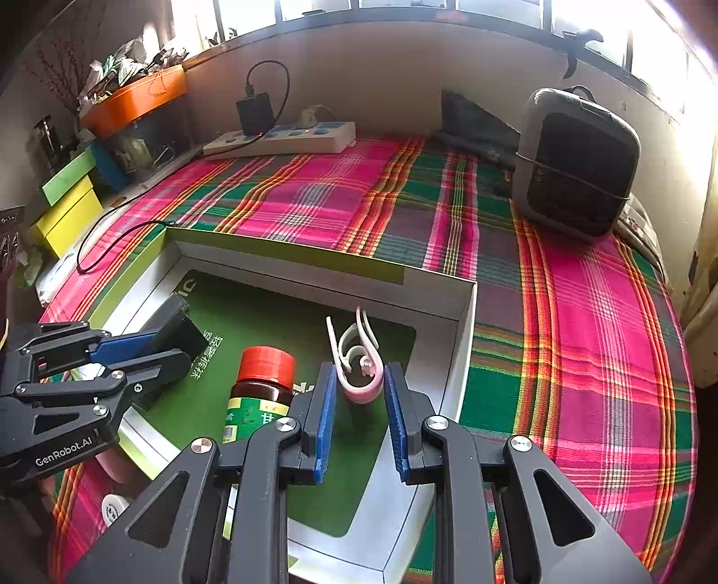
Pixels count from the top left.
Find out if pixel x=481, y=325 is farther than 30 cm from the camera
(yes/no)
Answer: no
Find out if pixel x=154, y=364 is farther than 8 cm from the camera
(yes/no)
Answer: yes
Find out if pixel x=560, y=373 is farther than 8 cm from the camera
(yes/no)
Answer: yes
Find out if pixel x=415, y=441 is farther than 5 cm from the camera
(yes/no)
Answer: yes
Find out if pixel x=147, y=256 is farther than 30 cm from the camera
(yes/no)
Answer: no
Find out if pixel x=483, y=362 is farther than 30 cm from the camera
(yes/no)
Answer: no
